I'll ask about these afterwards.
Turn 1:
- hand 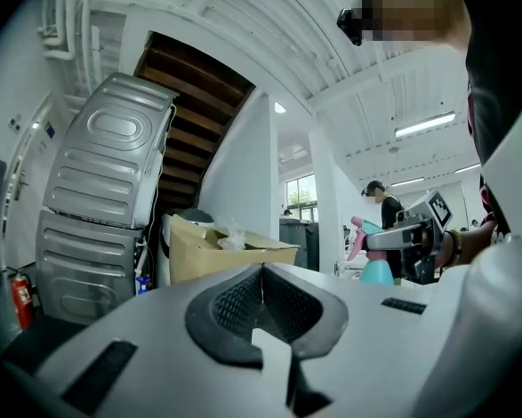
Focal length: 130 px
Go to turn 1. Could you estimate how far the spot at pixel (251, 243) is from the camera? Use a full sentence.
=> Relative to the camera, the spot at pixel (251, 243) sits at a depth of 0.67 meters.
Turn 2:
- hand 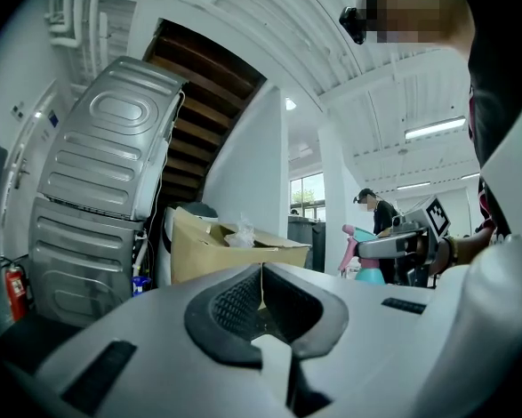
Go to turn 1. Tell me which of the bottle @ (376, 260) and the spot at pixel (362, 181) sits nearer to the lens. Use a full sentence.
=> In the depth comparison of the bottle @ (376, 260) and the spot at pixel (362, 181), the closer one is the bottle @ (376, 260).
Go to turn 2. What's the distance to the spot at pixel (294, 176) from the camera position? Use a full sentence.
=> The spot at pixel (294, 176) sits 4.22 meters from the camera.
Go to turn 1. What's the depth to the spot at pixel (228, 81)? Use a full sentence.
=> The z-distance from the camera to the spot at pixel (228, 81) is 1.13 meters.
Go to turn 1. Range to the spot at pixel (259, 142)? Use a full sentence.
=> The distance from the camera to the spot at pixel (259, 142) is 1.23 meters.
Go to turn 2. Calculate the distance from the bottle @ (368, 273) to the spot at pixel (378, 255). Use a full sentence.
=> In the real scene, the bottle @ (368, 273) and the spot at pixel (378, 255) are separated by 0.04 meters, point to point.
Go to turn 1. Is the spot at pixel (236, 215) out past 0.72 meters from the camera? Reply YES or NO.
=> YES
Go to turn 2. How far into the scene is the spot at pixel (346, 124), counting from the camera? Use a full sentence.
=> The distance from the camera to the spot at pixel (346, 124) comes out to 1.81 meters.
